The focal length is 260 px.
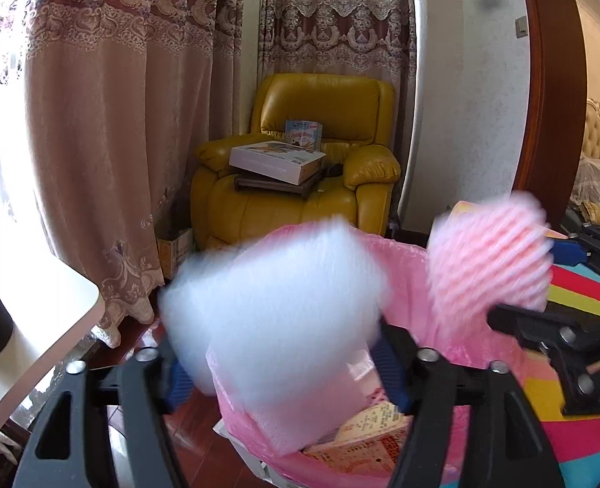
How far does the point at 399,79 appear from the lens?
1.340 meters

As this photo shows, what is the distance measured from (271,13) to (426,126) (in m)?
1.284

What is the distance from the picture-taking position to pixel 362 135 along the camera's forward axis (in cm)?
134.5

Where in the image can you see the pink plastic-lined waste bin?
[406,264]

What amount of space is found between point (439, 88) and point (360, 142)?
62.5cm

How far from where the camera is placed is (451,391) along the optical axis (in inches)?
2.16

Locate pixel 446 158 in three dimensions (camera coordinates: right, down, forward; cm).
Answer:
(89.8, -51.2, 135.0)

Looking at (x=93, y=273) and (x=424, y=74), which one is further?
(x=424, y=74)

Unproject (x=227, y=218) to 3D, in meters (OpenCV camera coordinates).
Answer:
(-0.283, -0.101, 1.000)

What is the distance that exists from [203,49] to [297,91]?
1.992 feet

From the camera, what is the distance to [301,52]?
1456mm

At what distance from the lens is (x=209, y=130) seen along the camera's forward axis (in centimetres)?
126.5

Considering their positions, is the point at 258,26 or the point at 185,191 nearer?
the point at 185,191

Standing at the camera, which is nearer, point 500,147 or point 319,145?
point 500,147

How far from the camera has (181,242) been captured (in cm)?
107.4

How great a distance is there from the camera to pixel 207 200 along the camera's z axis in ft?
3.389

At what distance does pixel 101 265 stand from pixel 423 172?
1.706m

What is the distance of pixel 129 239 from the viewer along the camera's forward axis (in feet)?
2.657

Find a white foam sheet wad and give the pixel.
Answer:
(274, 301)
